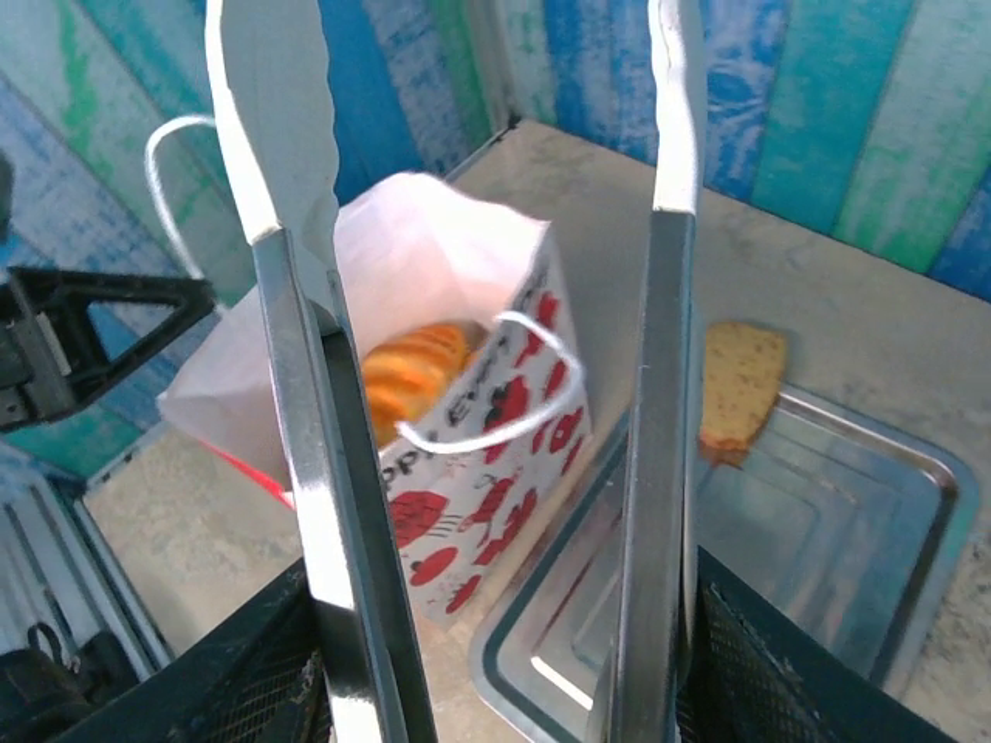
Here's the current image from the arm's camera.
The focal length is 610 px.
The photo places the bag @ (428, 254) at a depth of 16.9 inches.
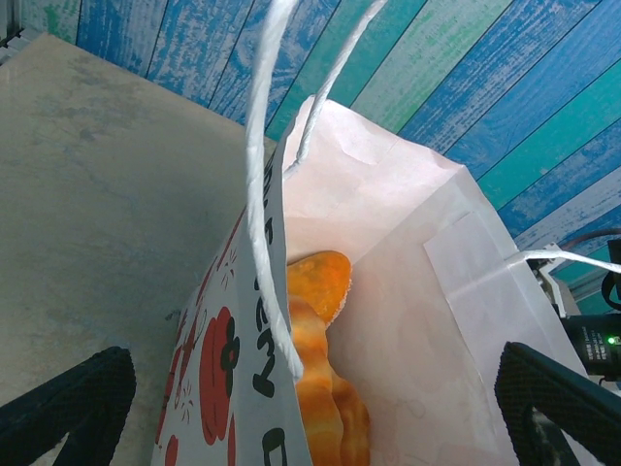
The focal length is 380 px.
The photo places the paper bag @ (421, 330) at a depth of 9.5 inches.
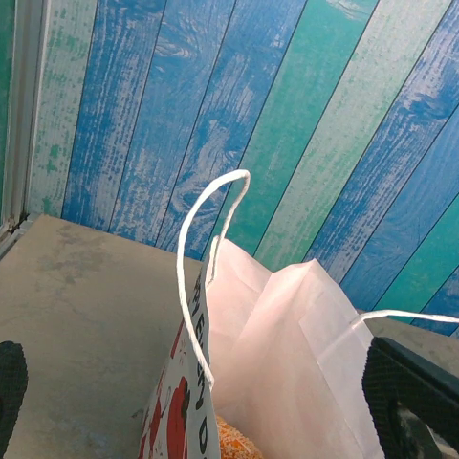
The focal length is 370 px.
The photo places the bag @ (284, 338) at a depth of 13.3 inches.
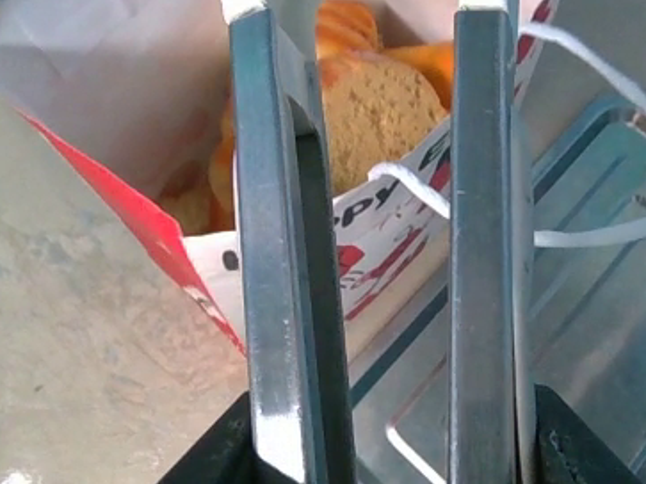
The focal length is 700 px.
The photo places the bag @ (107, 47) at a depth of 11.6 inches.
